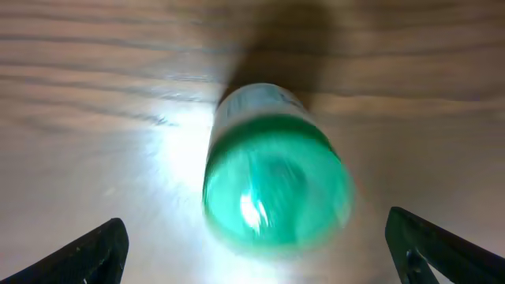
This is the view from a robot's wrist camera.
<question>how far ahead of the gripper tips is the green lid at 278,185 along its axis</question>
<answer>Still 1.7 cm.</answer>
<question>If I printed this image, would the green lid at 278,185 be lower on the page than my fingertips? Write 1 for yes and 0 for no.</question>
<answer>0.</answer>
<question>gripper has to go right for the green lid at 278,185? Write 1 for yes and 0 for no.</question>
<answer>1</answer>
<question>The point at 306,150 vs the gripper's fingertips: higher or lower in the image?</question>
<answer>The point at 306,150 is higher in the image.</answer>
